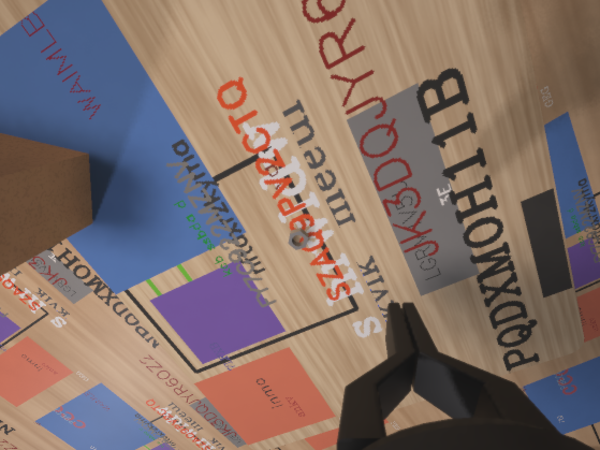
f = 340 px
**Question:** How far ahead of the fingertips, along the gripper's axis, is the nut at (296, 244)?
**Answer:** 51 mm

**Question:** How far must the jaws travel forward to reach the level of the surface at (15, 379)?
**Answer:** 49 mm

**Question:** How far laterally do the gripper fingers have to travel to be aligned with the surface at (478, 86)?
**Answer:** right by 36 mm

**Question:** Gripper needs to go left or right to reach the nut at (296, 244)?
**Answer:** left

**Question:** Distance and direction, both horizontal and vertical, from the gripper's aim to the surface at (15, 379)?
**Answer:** left by 239 mm / down by 93 mm

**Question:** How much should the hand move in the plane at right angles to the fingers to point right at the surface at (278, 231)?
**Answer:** left by 55 mm / up by 16 mm

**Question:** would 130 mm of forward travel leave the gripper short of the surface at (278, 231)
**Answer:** no

